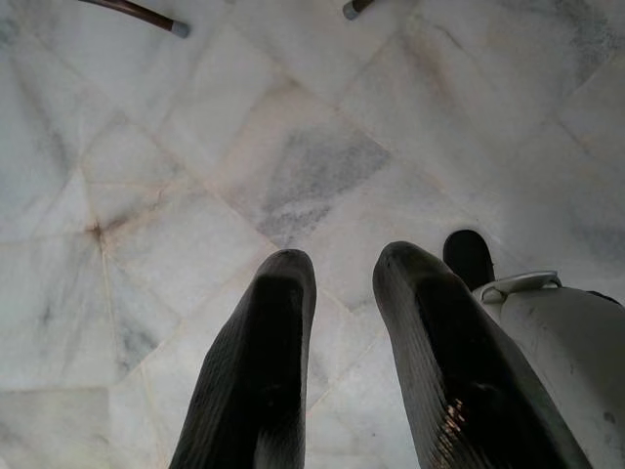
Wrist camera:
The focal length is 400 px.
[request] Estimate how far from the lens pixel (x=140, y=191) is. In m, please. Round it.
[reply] 0.80 m, roughly.
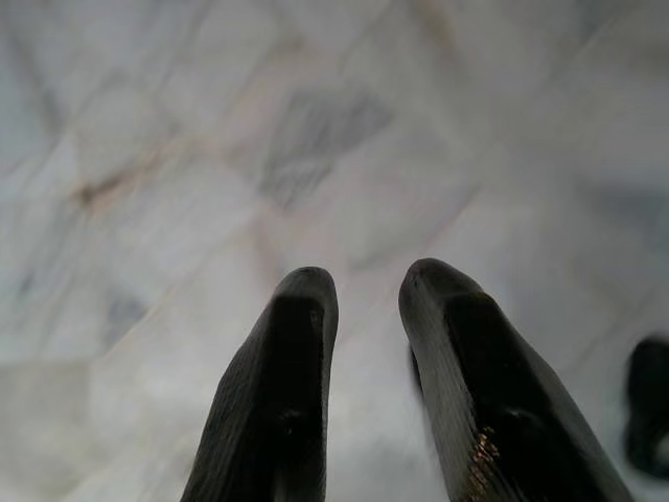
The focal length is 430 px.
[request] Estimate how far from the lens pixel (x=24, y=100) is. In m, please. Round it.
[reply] 0.89 m, roughly.
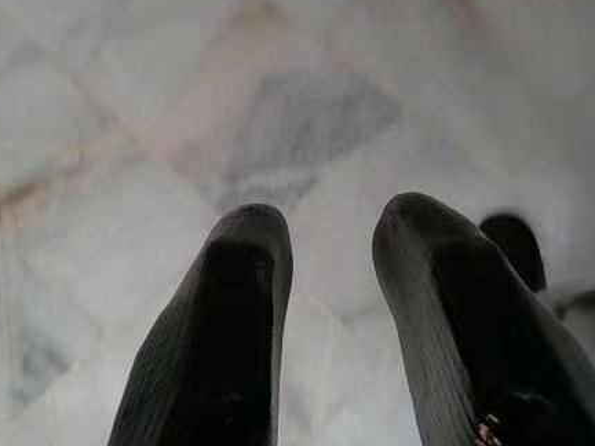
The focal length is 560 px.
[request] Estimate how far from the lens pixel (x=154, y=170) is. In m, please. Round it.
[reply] 0.76 m, roughly.
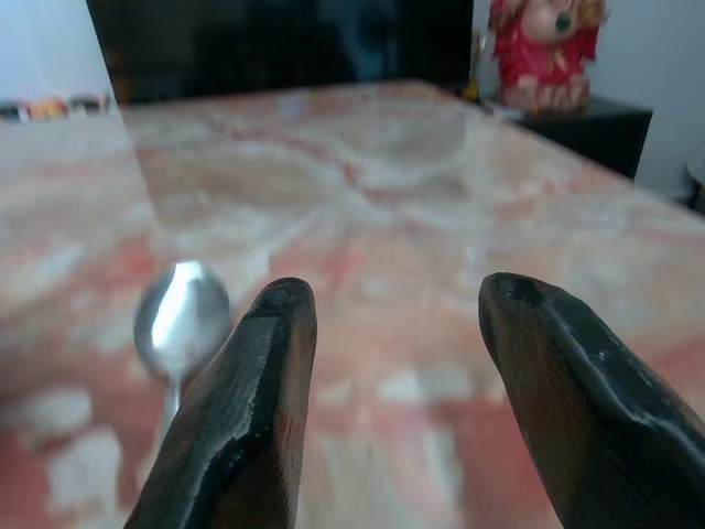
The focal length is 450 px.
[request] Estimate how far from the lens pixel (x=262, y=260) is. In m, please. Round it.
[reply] 0.26 m, roughly.
